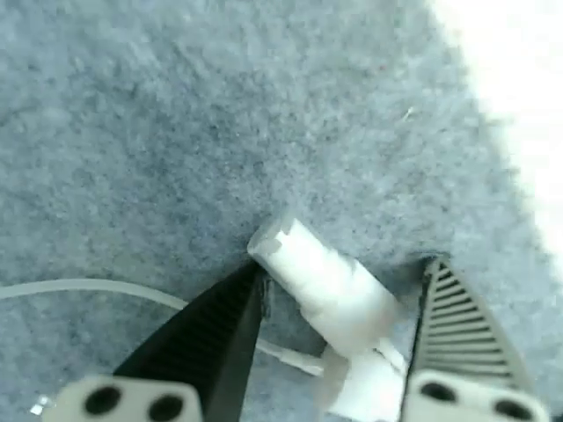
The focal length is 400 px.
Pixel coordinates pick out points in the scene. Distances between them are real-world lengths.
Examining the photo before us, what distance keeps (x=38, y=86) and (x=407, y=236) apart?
105 mm

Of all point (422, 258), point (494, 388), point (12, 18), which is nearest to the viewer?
point (494, 388)

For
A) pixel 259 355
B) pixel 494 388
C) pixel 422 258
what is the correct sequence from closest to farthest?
1. pixel 494 388
2. pixel 422 258
3. pixel 259 355

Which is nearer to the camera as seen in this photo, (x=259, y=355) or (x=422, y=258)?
(x=422, y=258)

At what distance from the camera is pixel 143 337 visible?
5.37 inches

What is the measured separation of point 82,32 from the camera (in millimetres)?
94

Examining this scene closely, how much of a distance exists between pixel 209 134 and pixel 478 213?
7.5 cm

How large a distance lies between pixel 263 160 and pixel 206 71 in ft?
0.085

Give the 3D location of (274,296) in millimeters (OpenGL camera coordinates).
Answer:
(-2, -27, -126)

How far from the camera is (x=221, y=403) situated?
0.086 m

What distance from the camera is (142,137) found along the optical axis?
10.5 cm

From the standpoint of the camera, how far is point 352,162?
4.08 inches

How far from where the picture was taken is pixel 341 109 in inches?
3.85

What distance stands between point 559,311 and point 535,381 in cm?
3.0

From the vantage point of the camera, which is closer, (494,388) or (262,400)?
(494,388)

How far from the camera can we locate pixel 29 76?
10.0 cm

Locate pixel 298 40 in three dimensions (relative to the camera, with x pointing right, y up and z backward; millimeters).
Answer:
(4, 39, -92)

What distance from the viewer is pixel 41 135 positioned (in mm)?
107

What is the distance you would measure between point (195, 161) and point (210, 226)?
0.79 inches

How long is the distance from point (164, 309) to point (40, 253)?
1.66 inches

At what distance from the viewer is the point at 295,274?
0.109 meters

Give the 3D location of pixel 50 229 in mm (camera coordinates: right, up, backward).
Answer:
(-69, -6, -120)
